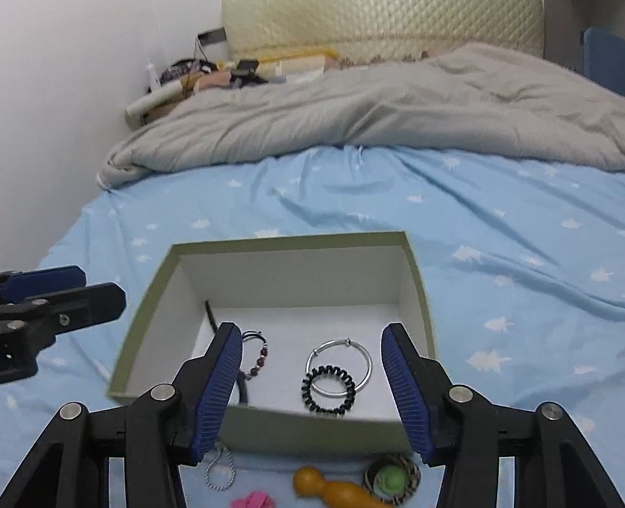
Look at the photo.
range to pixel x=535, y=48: 119.5 cm
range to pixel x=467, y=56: 95.2 cm
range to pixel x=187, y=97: 138.2 cm
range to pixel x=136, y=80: 135.8 cm
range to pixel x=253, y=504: 20.7 cm
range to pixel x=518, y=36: 118.2 cm
